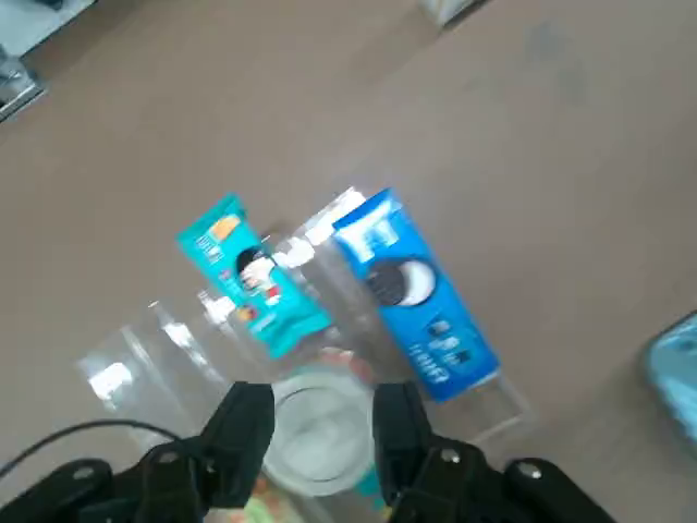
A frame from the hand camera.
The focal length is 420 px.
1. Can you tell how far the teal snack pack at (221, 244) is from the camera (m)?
0.312 m
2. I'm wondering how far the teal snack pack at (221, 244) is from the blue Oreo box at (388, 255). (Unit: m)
0.131 m
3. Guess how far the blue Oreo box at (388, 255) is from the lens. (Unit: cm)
34.6 cm
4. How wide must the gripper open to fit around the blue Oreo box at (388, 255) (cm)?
6.2 cm
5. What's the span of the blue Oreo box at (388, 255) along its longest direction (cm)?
17.3 cm
